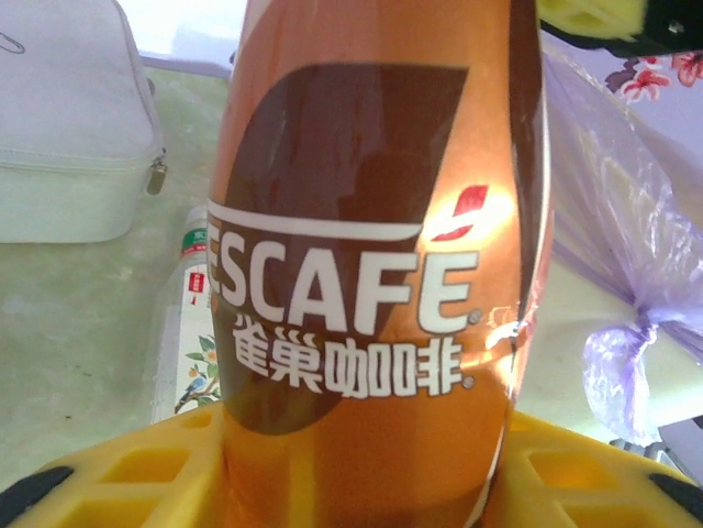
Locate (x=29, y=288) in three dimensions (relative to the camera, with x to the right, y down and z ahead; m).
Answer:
(-0.232, 0.018, 0.307)

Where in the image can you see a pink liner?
(632, 275)

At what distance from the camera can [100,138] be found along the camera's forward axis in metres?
0.306

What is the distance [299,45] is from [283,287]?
0.097ft

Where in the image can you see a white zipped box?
[67, 121]

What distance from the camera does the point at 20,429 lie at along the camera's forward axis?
257mm

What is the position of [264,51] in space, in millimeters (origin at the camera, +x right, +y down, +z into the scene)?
(-11, -26, 53)

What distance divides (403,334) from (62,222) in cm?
34.8

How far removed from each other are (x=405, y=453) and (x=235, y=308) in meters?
0.031

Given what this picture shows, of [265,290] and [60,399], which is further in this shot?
[60,399]

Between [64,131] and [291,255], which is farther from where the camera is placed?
[64,131]

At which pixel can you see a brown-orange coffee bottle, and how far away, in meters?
(364, 220), 0.052 meters

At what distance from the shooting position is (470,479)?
0.064 m

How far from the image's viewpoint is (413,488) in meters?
0.060

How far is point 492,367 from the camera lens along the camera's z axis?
0.060 metres

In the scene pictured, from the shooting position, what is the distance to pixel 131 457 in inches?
2.70

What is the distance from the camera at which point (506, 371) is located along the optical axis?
6.2 centimetres

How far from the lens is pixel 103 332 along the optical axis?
317mm

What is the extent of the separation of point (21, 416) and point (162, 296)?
0.127m

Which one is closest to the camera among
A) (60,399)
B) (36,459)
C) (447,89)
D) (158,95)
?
(447,89)
